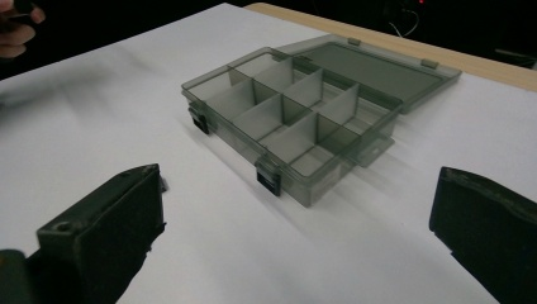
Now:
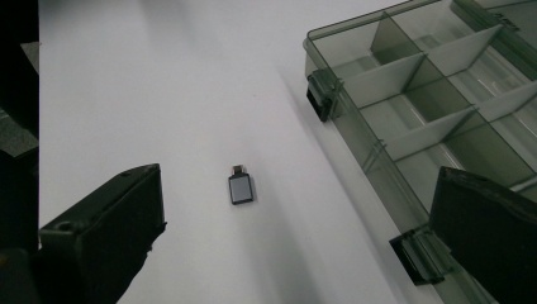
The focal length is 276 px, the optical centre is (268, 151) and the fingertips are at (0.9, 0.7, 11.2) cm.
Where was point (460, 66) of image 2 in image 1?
[287, 85]
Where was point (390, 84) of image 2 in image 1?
[243, 102]
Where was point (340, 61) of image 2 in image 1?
[208, 97]
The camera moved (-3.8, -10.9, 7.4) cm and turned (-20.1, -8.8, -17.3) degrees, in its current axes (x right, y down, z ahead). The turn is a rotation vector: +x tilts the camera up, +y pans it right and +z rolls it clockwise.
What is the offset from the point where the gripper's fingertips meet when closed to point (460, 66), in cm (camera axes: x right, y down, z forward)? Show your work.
In image 1: (287, 85)
Lens distortion: small
Corrected for the turn = (287, 85) rotated by (20.1, 8.8, 17.3) degrees = (376, -16)
Disparity in x = 376 - 460 = -84 px
Pixels from centre = 376 - 268 = 108 px
Depth = (focal length * move right - pixels from centre * move ahead) / disparity = (276 * (-3.8) - 108 * 7.4) / (-84) = (-1048.8 - 799.2) / (-84) = -1848 / (-84) = 22.0 cm
Right of the camera ≈ 15.5 cm
Down from the camera ≈ -6.9 cm
Offset = (right, down, depth) - fingertips = (15.5, -6.9, 22.0) - (0.9, 0.7, 11.2) = (14.6, -7.6, 10.8) cm
Between the fingers? no
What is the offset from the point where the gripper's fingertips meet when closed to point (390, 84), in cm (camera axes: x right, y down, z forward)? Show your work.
In image 1: (243, 102)
Lens distortion: small
Corrected for the turn = (243, 102) rotated by (20.1, 8.8, 17.3) degrees = (319, -8)
Disparity in y = -8 - 84 = -92 px
Pixels from centre = -8 - 151 = -159 px
Depth = (focal length * move down - pixels from centre * move ahead) / disparity = (276 * (-10.9) - (-159) * 7.4) / (-92) = (-3008.4 - (-1176.6)) / (-92) = -1831.8 / (-92) = 19.9 cm
Right of the camera = (x - centre x) * depth / focal length = (390 - 268) * 19.9 / 276 = 8.8 cm
Down from the camera = (y - centre y) * depth / focal length = (84 - 151) * 19.9 / 276 = -4.8 cm
Offset = (right, down, depth) - fingertips = (8.8, -4.8, 19.9) - (0.9, 0.7, 11.2) = (7.9, -5.5, 8.7) cm
Between the fingers? no
